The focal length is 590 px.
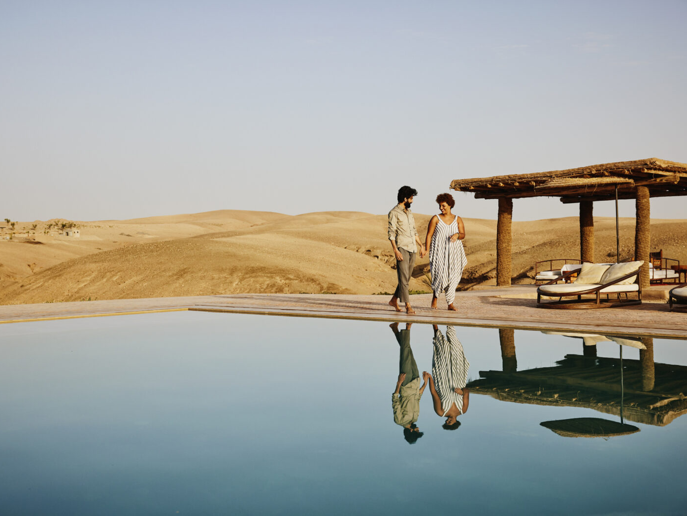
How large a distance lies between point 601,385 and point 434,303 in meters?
5.66

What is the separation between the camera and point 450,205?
970cm

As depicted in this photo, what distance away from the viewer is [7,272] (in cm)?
3739

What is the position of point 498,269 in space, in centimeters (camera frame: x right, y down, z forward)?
(455, 33, 1752)

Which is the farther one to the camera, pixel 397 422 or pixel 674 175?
pixel 674 175

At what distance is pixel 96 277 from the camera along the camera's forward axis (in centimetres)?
2444

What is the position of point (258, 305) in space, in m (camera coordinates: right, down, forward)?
(-1.74, 0.96, 12.10)

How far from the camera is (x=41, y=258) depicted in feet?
140

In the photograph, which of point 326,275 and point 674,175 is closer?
point 674,175

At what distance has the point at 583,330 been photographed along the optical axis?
24.6 feet

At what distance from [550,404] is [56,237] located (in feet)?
198

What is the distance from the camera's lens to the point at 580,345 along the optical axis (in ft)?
21.9

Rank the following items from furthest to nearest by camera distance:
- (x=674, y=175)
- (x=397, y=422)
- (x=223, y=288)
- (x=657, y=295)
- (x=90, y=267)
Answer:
(x=90, y=267)
(x=223, y=288)
(x=674, y=175)
(x=657, y=295)
(x=397, y=422)

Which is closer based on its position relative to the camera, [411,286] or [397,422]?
[397,422]

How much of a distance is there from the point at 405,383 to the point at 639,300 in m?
7.94

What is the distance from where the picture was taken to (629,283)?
10557 mm

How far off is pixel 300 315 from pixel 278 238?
2958 cm

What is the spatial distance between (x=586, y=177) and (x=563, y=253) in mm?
23076

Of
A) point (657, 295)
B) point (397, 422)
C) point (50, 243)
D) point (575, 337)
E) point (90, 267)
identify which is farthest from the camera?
point (50, 243)

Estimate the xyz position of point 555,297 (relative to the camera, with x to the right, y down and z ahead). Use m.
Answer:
(3.87, 0.72, 10.90)

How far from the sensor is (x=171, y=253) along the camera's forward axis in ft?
87.0

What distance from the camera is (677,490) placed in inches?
107

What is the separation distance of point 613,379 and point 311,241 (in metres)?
32.7
